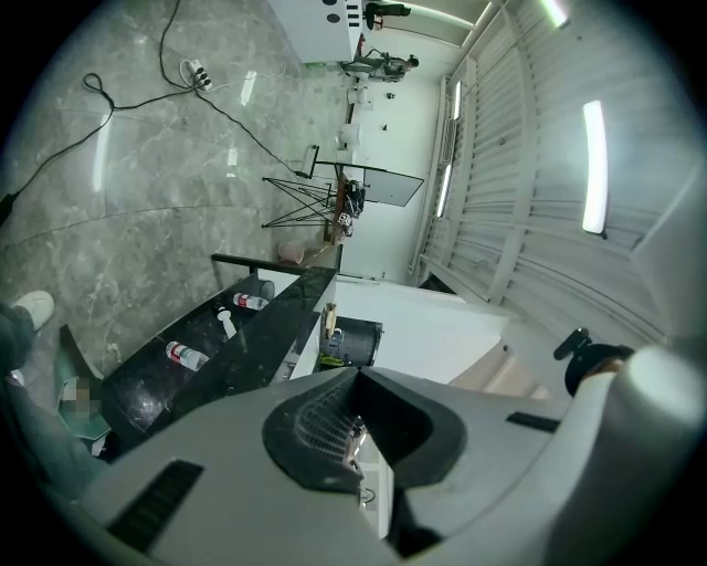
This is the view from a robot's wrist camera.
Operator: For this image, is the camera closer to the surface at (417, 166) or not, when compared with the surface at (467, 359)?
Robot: No.
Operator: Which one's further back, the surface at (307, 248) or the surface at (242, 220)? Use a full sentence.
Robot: Between the surface at (307, 248) and the surface at (242, 220), the one lying at greater depth is the surface at (307, 248).
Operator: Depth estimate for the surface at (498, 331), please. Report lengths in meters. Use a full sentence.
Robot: The camera sees the surface at (498, 331) at a depth of 1.51 metres.
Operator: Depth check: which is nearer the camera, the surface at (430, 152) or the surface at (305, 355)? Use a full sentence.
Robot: Out of the surface at (430, 152) and the surface at (305, 355), closest to the camera is the surface at (305, 355).
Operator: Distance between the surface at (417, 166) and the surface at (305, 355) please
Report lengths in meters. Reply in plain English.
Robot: Straight-line distance, the surface at (417, 166) to the surface at (305, 355): 5.56 metres.
